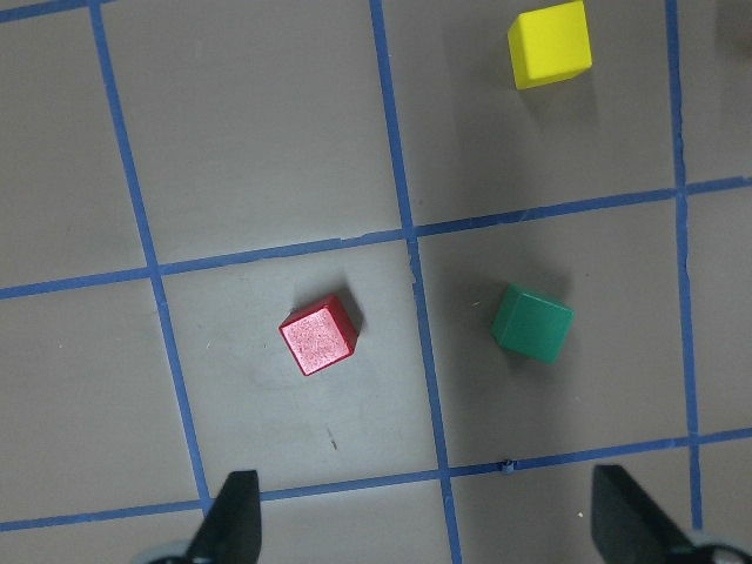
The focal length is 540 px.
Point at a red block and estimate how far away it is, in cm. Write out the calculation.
Location: (320, 334)
Edge pixels: (290, 349), (349, 320)
Size in the image = √((349 - 290)² + (349 - 320)²) = 66 px
True size ≈ 5.9 cm
Depth = focal length · true size / size in the image = 540 · 5.9 / 66 = 48.3 cm
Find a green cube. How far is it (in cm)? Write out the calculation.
Location: (531, 323)
Edge pixels: (498, 312), (564, 337)
Size in the image = √((564 - 498)² + (337 - 312)²) = 71 px
True size ≈ 5.9 cm
Depth = focal length · true size / size in the image = 540 · 5.9 / 71 = 44.9 cm
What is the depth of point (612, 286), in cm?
49.7
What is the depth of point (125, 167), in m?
0.490
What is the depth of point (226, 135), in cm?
48.3
